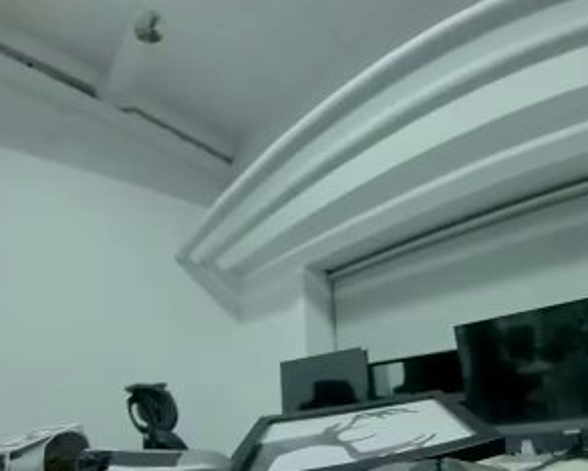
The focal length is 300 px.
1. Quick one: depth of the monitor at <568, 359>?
1.6ft
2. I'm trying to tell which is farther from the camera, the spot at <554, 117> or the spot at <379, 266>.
the spot at <379, 266>
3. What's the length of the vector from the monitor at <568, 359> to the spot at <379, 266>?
3.8ft
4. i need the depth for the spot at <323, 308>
5.9ft
